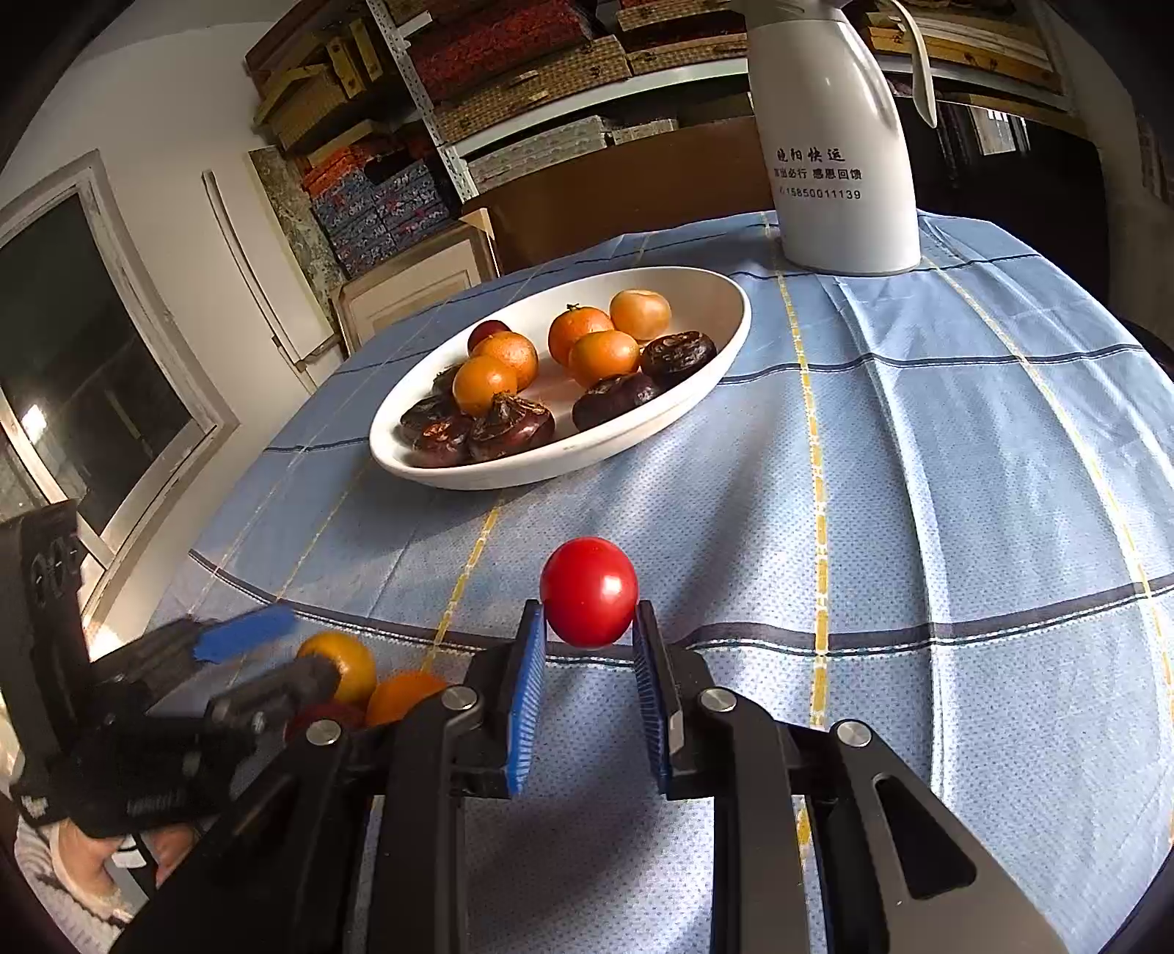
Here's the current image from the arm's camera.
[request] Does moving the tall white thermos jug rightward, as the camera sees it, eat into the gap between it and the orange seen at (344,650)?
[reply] no
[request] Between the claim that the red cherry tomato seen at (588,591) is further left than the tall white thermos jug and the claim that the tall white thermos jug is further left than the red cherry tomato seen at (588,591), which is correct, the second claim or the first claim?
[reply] the first claim
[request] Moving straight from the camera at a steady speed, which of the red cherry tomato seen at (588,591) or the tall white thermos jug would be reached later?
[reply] the tall white thermos jug
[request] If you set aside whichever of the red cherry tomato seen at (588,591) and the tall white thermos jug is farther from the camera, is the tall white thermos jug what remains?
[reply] no
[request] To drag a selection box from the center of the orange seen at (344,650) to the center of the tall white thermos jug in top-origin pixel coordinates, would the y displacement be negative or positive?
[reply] negative
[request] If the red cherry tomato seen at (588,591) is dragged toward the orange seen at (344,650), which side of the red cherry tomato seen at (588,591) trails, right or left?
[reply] right
